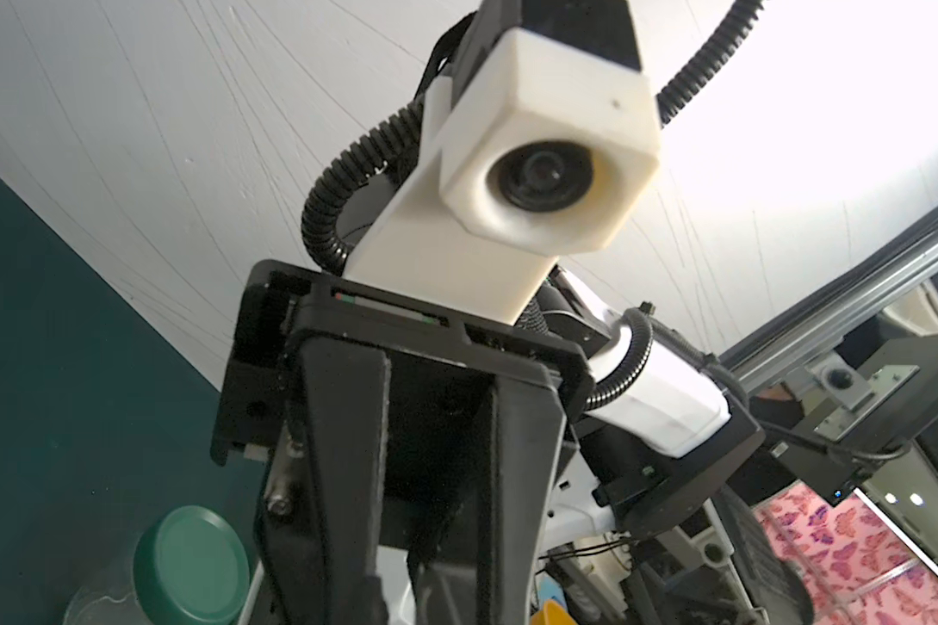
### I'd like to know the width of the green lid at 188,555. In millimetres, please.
The physical width of the green lid at 188,555 comes out to 78 millimetres.

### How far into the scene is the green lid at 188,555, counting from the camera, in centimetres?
Seen from the camera, the green lid at 188,555 lies at a depth of 40 centimetres.

